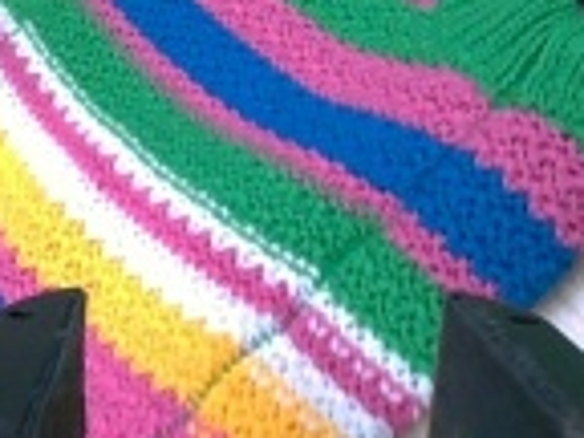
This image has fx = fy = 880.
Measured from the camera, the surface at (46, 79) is 0.204 m away.
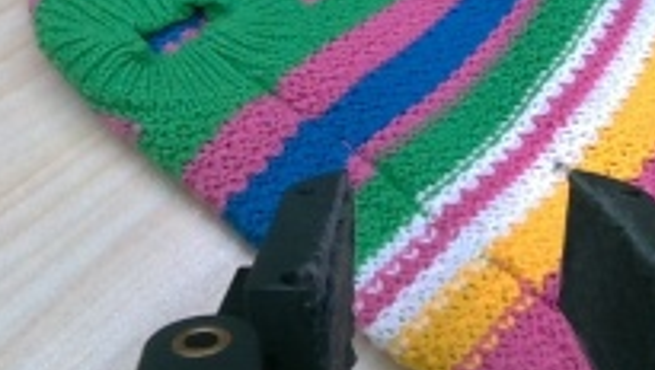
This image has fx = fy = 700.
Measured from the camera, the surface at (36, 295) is 0.159 m away.
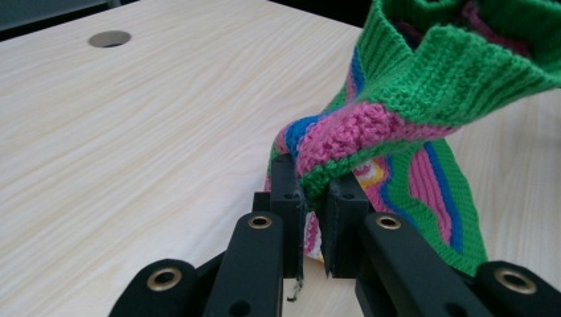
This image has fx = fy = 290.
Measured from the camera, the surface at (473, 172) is 0.238 m away.
